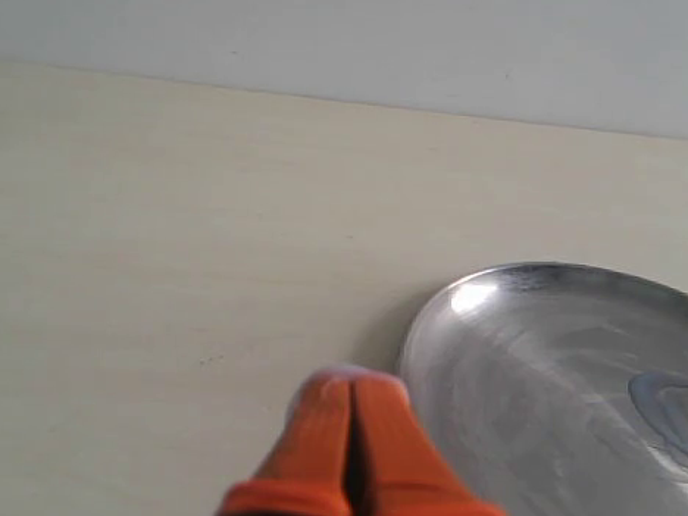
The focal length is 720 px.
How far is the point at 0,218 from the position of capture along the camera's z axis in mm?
445

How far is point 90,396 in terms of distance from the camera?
34.1 centimetres

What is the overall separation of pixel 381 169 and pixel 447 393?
0.806 ft

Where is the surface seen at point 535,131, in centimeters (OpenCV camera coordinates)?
(18.1, -11.9, 67.9)

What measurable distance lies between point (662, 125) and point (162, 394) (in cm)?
56.4

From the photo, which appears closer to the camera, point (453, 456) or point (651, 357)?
point (453, 456)

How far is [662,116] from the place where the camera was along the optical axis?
2.281ft

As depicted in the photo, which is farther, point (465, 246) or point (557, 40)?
point (557, 40)

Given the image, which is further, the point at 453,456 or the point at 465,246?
the point at 465,246

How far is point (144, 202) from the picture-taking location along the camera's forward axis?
19.01 inches

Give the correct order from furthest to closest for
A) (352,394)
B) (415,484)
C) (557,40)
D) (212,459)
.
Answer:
(557,40) → (212,459) → (352,394) → (415,484)

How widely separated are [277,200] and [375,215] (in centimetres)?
7.0

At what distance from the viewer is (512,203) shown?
55.6 centimetres

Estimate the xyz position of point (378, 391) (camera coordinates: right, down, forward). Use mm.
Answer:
(5, 21, 112)

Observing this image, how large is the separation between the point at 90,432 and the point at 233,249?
0.16 metres

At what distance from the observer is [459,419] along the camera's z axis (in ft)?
1.17

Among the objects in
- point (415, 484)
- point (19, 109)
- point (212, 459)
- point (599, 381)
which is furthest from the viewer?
point (19, 109)

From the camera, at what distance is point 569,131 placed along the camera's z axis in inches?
27.19

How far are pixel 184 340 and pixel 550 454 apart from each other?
0.19m

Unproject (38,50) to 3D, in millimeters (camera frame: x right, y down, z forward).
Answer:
(-262, -179, 626)

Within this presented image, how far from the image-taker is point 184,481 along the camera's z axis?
0.31m

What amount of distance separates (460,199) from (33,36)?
38.7 cm

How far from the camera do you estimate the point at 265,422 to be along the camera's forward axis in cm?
34.3
